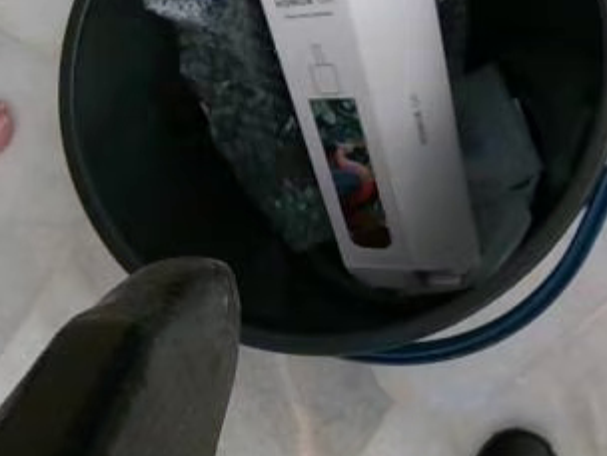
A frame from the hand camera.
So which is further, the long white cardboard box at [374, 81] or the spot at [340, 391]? spot at [340, 391]
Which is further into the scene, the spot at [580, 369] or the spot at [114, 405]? spot at [580, 369]
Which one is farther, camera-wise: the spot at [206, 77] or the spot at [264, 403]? spot at [264, 403]
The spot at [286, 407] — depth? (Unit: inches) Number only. 25.9
